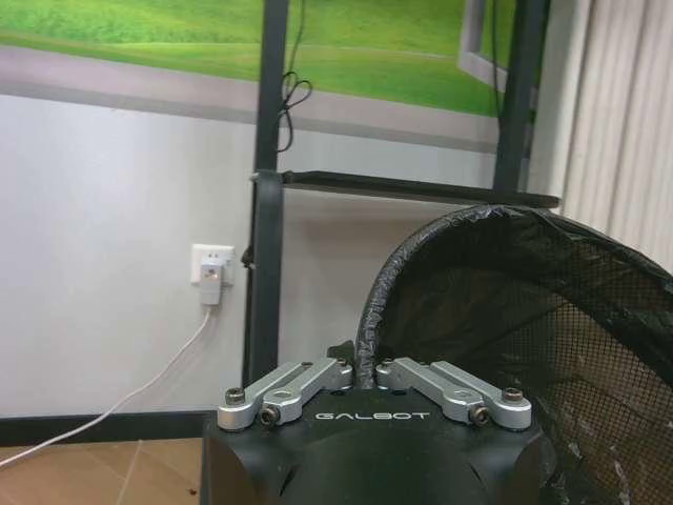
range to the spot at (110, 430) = 87.3cm.
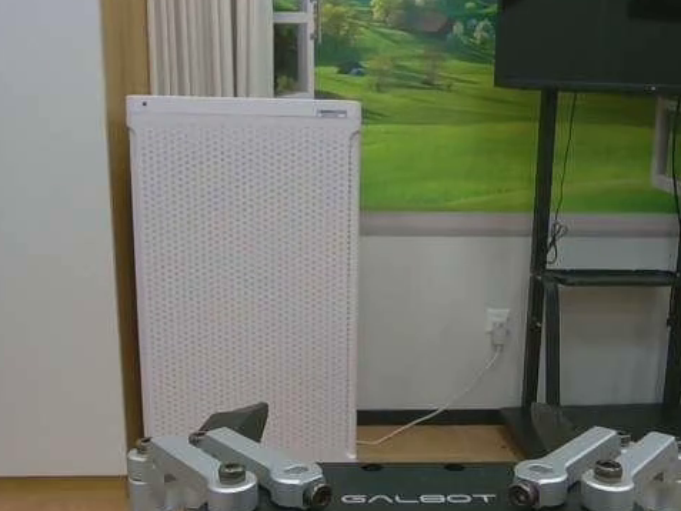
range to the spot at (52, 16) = 137.8cm.
